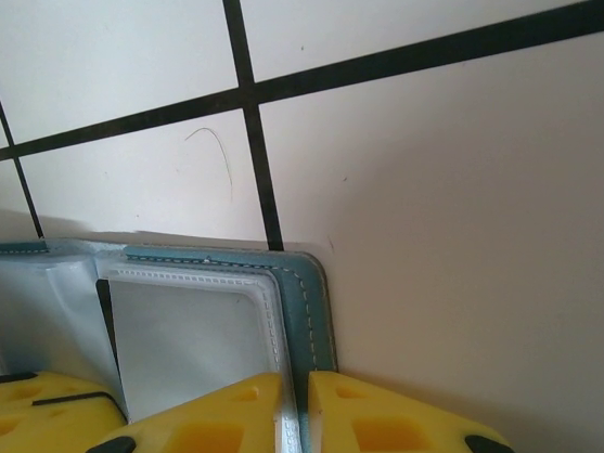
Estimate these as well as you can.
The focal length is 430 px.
Along the viewing direction, how far away is the card holder @ [306, 296] (centimeters)? Return JSON.
Answer:
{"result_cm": 8}
What's the distance from my viewpoint to the spot at [86, 49] (centimeters)? Return JSON.
Answer:
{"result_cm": 10}
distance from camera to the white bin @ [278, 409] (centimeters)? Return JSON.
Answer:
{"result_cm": null}
